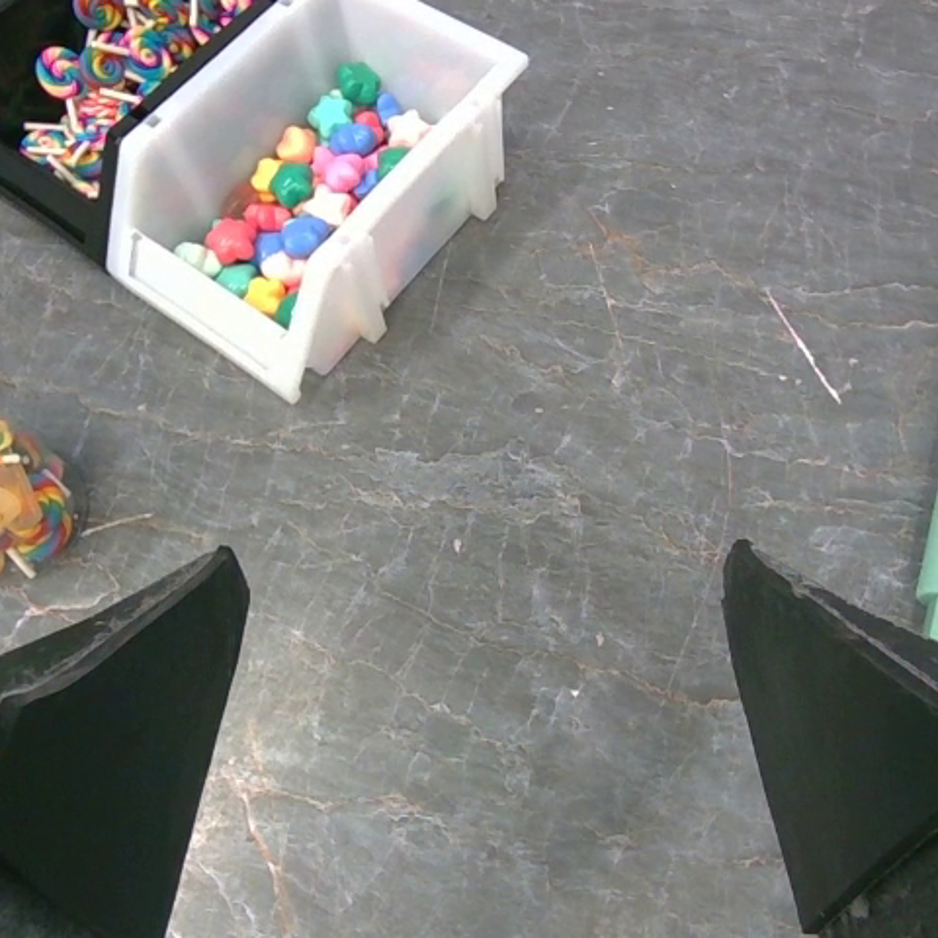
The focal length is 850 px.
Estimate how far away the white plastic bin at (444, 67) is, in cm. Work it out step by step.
Real size ≈ 13.0 cm
Edge pixels: (207, 66), (426, 261)
Size in pixels = √((426 - 207)² + (261 - 66)²) = 293 px
Distance from the camera = focal length × real size / size in pixels = 850 × 13.0 / 293 = 37.7 cm
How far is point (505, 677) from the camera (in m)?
0.35
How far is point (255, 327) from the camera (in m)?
0.37
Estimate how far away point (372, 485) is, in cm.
38.3
